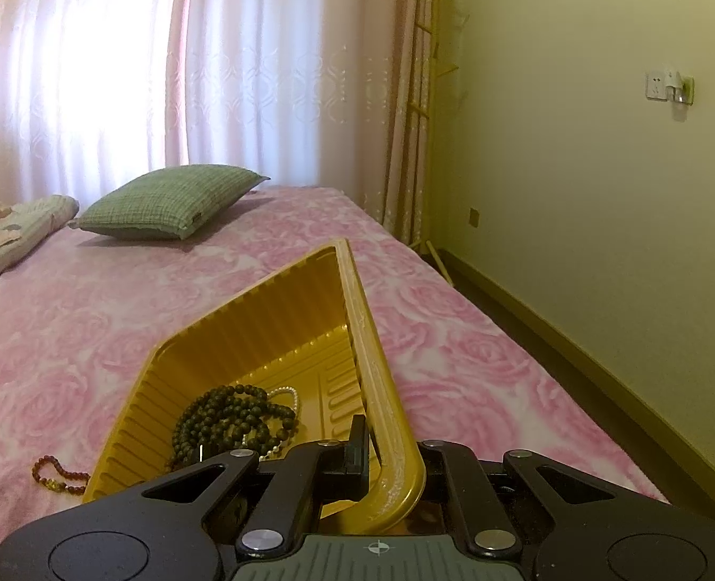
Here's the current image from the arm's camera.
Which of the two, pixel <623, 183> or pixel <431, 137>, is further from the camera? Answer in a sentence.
It's pixel <431, 137>.

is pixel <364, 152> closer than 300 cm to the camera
Yep

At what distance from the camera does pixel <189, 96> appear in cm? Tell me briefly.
Looks like 156 cm.

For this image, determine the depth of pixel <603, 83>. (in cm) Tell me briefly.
Somewhere near 100 cm.

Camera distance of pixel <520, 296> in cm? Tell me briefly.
Roughly 164 cm.

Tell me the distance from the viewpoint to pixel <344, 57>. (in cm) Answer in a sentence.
Its depth is about 168 cm.

